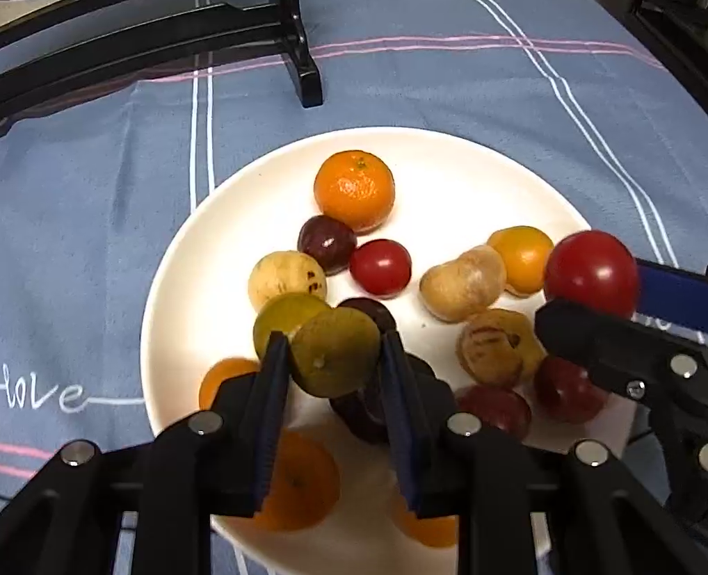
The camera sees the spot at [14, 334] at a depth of 204 millimeters.
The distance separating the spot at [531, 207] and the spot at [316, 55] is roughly 231 millimeters.
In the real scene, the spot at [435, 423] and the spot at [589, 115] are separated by 333 millimeters, point to point.
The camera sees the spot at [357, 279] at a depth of 216 millimeters.
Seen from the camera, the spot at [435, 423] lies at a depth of 87 millimeters.
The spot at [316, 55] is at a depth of 335 millimeters.
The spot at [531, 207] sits 241 millimeters from the camera.
